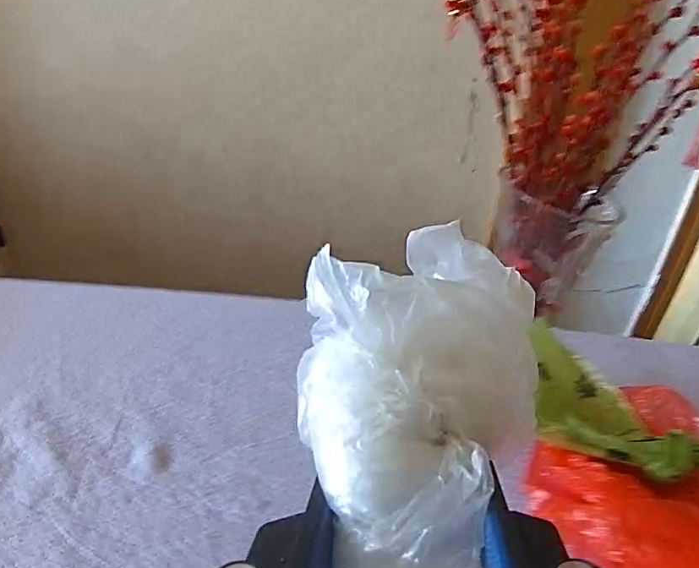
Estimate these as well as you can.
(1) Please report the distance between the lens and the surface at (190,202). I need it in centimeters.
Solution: 87.2 cm.
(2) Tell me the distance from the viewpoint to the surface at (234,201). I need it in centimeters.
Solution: 87.1 cm.
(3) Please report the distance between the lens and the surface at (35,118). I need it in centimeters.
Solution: 77.6 cm.
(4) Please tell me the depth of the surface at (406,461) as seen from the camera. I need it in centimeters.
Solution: 9.9 cm.
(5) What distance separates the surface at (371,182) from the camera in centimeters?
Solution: 84.8 cm.
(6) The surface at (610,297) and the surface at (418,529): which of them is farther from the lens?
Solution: The surface at (610,297).
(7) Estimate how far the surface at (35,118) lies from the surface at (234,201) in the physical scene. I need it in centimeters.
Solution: 41.6 cm.
